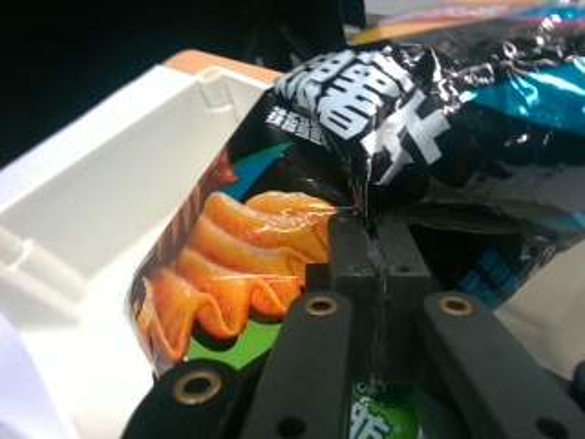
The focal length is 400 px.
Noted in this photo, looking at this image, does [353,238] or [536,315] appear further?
[536,315]

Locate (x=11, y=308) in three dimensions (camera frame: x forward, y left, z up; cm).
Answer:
(23.4, 15.5, -4.9)

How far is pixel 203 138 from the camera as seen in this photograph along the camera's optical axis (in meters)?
0.318

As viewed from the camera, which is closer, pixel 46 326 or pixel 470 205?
pixel 470 205

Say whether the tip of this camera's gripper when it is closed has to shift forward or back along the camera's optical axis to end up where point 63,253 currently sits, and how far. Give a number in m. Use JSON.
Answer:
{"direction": "forward", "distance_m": 0.159}

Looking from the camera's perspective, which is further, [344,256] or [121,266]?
[121,266]

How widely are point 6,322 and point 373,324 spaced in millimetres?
325

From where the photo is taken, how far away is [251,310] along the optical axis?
0.330ft

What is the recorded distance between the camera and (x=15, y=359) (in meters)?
0.284

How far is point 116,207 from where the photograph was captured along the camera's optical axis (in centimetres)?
28.7

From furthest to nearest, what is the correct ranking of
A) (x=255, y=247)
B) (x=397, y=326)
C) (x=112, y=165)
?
(x=112, y=165) → (x=255, y=247) → (x=397, y=326)

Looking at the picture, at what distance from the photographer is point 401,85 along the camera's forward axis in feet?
0.305

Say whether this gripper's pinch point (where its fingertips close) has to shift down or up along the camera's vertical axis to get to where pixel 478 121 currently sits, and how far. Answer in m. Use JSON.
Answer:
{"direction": "up", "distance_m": 0.029}

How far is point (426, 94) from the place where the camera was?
9.1 cm

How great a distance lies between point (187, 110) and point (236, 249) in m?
0.221

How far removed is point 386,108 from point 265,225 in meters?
0.044

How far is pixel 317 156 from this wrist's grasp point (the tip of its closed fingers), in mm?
27

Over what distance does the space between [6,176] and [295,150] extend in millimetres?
442

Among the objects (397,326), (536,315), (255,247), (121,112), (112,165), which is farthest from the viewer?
(121,112)

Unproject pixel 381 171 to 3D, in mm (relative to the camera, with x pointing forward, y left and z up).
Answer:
(90, -21, 11)

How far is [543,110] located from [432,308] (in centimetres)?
5.2

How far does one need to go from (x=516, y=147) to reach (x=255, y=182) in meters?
0.072

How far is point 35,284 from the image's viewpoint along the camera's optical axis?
24.6 cm

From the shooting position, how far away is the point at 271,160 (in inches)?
4.85

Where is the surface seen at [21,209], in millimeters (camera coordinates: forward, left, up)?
(248, 159, 6)

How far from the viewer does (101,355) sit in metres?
0.260

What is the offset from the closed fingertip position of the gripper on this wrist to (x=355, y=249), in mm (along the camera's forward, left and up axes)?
(-25, 5, 0)
